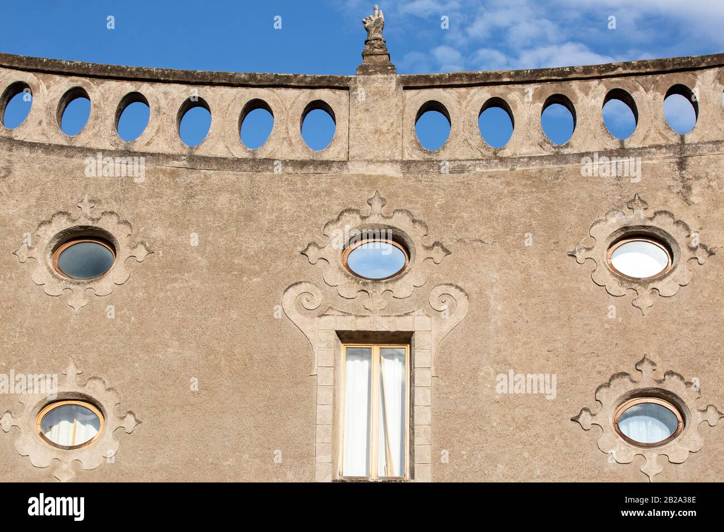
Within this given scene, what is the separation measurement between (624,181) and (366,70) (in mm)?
3395

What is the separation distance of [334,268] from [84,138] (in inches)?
136

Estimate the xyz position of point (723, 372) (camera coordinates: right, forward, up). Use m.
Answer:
(3.86, 12.25, -1.13)

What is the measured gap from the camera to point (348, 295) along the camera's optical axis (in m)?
12.9

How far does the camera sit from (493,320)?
41.8 feet

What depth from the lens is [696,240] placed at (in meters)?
12.8

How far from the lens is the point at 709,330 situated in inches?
490

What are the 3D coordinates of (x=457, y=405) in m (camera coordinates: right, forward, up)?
(1.03, 12.41, -1.51)

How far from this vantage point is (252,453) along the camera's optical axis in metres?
12.3

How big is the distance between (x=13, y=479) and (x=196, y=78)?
5187 mm

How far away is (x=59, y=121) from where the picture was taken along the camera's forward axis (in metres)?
13.9

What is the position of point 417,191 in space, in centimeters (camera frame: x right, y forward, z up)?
(65, 1340, 87)

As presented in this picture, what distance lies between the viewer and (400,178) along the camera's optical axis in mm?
13500

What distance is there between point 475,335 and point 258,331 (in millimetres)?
2401

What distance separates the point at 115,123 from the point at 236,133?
1.48m

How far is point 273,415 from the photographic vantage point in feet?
40.7

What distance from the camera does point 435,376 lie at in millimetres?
12547

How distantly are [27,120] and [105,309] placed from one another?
8.74 feet
